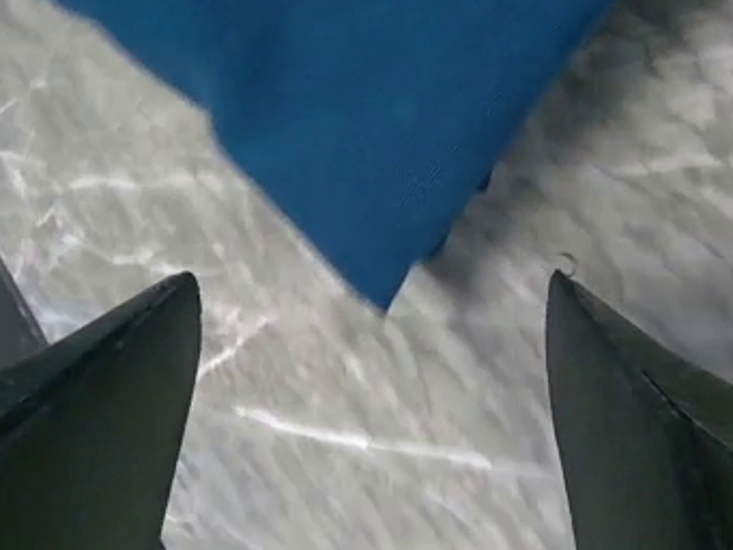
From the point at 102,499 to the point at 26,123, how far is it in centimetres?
22.9

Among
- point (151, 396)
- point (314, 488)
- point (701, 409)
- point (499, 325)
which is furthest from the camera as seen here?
point (314, 488)

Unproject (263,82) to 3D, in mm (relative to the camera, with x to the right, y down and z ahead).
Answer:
(-22, -42, 181)

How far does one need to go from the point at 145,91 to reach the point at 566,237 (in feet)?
0.45

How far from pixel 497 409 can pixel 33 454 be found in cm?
13.7

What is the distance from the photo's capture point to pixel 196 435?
30.9 cm

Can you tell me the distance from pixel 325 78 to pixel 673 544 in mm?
119

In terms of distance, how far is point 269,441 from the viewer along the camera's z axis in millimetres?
279

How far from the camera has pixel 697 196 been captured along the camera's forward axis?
0.499 feet

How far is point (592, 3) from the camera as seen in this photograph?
14.0 cm

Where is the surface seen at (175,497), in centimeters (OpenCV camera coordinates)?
(-7.4, 8.5, 33.9)

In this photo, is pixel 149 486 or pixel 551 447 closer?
pixel 149 486

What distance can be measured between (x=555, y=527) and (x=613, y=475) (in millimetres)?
115

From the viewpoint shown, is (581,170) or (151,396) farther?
(581,170)

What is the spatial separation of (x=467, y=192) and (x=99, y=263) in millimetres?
182

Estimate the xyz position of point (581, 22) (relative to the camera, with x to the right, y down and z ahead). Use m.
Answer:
(0.037, -0.044, 0.142)

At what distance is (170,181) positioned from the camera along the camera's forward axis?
25.8 centimetres

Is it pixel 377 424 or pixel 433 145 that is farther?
pixel 377 424

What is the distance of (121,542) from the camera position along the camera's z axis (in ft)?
0.38

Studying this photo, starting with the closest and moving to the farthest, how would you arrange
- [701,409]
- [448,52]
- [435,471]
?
[701,409]
[448,52]
[435,471]

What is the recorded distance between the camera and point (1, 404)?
0.09 meters

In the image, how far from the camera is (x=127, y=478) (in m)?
0.12

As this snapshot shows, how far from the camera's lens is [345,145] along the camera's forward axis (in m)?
0.17
